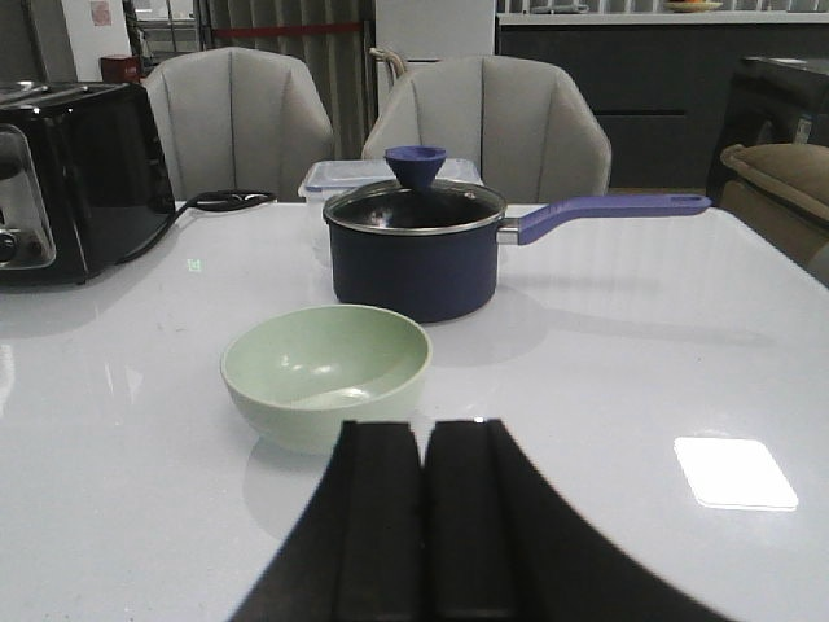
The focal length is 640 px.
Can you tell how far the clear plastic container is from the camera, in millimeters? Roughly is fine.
738 mm.

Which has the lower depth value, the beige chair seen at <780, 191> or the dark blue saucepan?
The dark blue saucepan.

